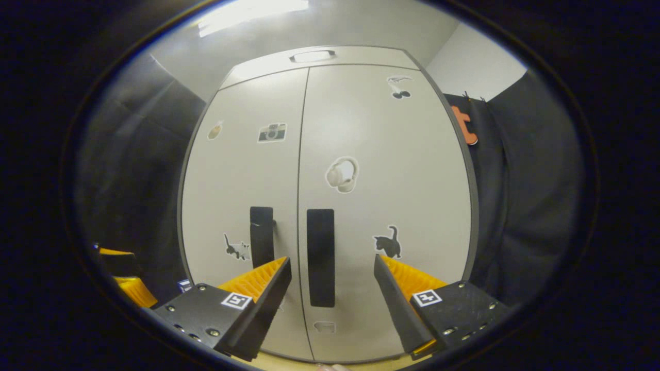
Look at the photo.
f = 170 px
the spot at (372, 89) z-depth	0.18 m
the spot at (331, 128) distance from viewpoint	0.18 m
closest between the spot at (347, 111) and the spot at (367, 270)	the spot at (367, 270)
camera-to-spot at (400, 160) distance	0.16 m
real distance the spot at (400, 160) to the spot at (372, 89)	0.13 m
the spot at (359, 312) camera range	0.13 m
